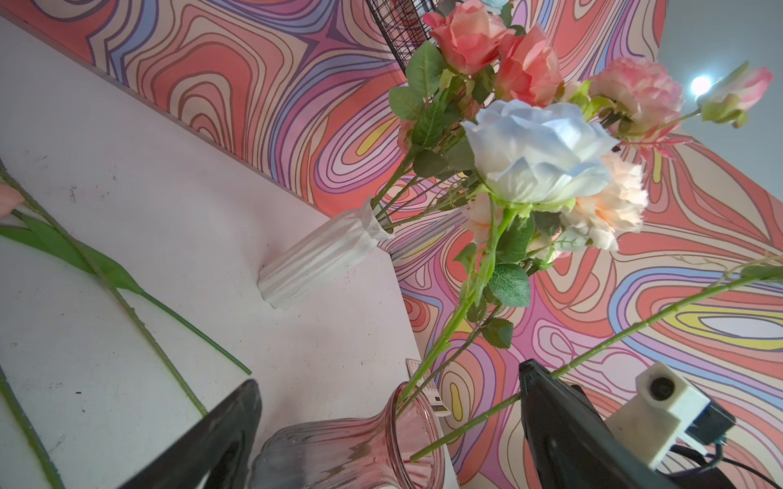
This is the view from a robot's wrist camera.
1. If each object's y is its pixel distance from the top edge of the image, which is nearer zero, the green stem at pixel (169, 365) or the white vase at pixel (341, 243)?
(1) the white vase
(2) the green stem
(1)
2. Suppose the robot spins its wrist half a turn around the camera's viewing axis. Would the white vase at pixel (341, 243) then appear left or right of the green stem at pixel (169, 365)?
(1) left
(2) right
(1)
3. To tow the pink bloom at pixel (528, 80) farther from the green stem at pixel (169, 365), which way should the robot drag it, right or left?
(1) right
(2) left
(1)
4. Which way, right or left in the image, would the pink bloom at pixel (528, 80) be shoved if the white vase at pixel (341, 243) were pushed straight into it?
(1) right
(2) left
(1)
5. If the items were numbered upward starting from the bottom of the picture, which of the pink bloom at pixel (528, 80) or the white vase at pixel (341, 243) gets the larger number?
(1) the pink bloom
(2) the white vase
(1)
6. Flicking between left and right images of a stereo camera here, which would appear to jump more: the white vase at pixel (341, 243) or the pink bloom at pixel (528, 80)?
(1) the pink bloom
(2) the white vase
(1)
